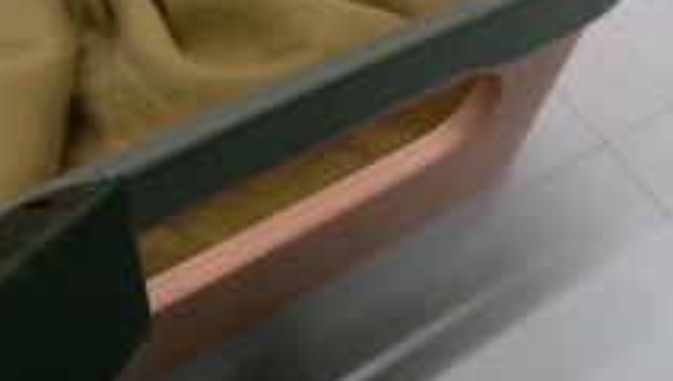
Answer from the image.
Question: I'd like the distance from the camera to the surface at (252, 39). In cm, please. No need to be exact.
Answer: Roughly 15 cm

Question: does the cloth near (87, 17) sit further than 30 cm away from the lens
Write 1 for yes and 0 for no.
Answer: 0

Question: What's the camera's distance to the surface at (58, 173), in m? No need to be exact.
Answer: Roughly 0.14 m

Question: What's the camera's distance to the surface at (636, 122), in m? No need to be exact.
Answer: Roughly 0.21 m

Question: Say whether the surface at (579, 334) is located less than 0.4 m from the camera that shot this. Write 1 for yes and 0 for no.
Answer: 1

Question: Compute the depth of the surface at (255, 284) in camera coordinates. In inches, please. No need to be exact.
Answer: Roughly 6 in

